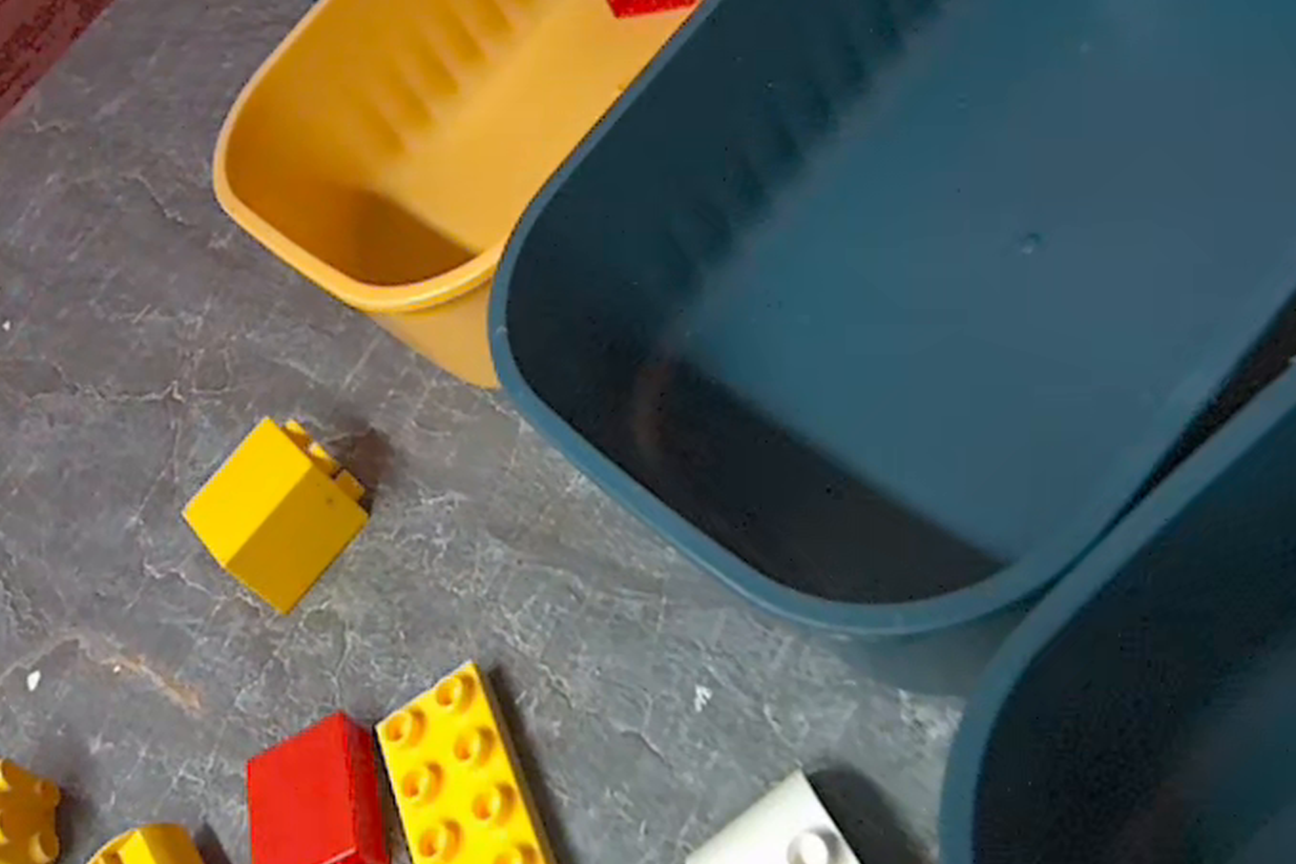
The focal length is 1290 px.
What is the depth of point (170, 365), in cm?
50.1
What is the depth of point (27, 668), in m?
0.444
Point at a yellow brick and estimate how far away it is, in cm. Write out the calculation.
Position in the image: (281, 508)
Opposite edges: (229, 569), (329, 454)
Apparent span = √((329 - 229)² + (569 - 454)²) = 152 px
Physical span ≈ 4.3 cm
Distance = focal length × physical span / apparent span = 1290 × 4.3 / 152 = 36.5 cm
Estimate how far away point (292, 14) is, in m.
0.605
